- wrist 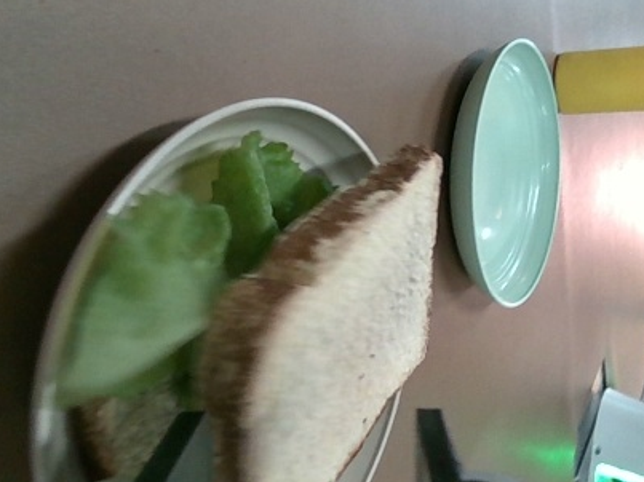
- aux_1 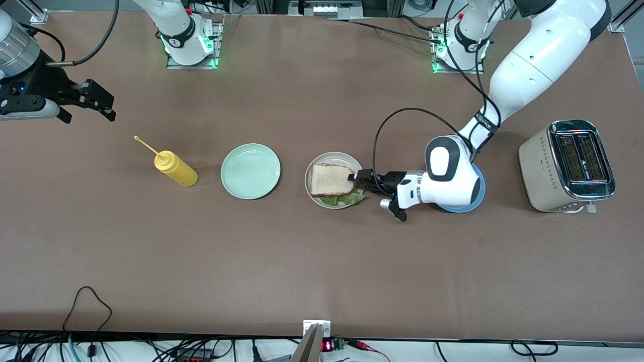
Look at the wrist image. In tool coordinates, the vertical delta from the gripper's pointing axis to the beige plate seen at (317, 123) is 0.09 meters up.
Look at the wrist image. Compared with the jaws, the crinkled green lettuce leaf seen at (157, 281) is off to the left.
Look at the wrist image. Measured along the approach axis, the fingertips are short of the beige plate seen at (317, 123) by 0.11 meters.
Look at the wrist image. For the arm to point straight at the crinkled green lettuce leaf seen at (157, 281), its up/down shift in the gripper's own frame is 0.04 meters up.
